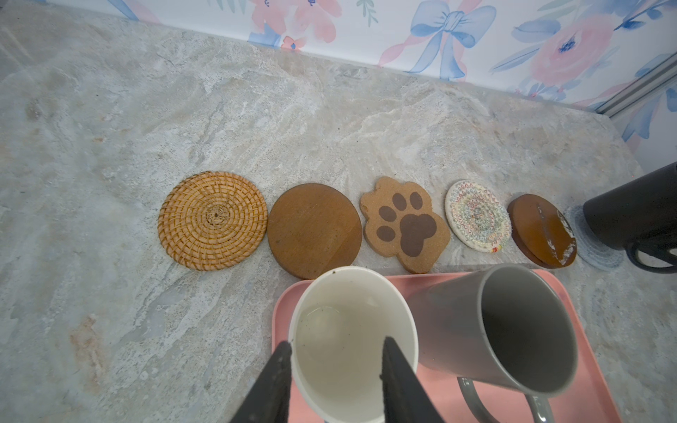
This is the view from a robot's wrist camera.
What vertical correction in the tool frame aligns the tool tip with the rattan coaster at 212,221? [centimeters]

down by 2.9

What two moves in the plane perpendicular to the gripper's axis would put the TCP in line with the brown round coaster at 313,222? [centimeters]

left by 1.9 and down by 3.9

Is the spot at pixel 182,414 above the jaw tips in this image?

no

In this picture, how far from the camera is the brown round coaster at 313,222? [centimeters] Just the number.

27.2

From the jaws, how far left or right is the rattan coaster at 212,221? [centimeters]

left by 12.5

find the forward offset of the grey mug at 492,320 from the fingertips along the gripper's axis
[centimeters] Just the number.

9.8

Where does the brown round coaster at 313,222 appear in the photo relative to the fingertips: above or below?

above

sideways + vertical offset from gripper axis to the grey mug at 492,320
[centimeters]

right by 15.4 and down by 9.6

